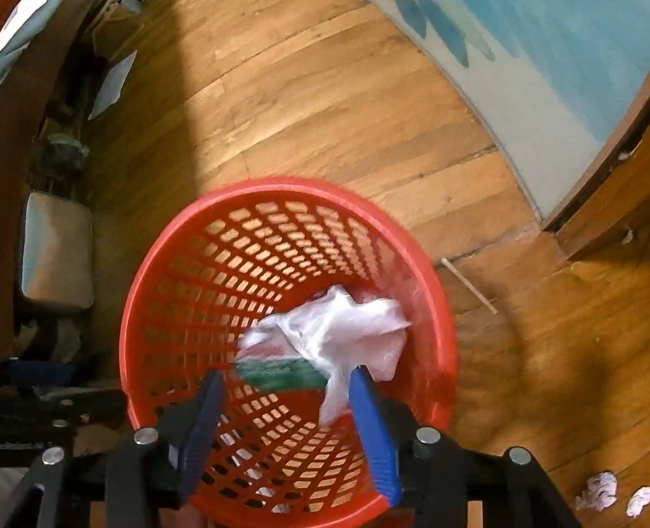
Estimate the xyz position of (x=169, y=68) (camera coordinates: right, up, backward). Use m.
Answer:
(-0.425, 0.583, -0.745)

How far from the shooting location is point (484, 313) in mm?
392

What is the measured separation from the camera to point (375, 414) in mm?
91

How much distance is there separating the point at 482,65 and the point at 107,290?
0.828m

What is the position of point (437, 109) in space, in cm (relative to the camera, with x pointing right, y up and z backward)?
(18.8, 25.4, -47.0)

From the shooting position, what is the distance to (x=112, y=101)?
0.824 meters

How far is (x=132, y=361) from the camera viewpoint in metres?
0.247

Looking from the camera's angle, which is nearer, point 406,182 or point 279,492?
point 279,492

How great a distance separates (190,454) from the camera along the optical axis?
0.069 meters

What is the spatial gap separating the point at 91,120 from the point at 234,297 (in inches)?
40.68

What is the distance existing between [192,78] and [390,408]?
0.864 metres

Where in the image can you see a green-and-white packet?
(279,373)

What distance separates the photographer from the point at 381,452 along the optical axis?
0.078 m

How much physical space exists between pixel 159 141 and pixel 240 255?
54.4 cm

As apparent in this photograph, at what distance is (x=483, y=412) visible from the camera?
36.2 centimetres

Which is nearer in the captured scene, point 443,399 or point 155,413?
point 443,399

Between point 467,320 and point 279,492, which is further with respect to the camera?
point 467,320

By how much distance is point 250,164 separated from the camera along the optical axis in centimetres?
55.8
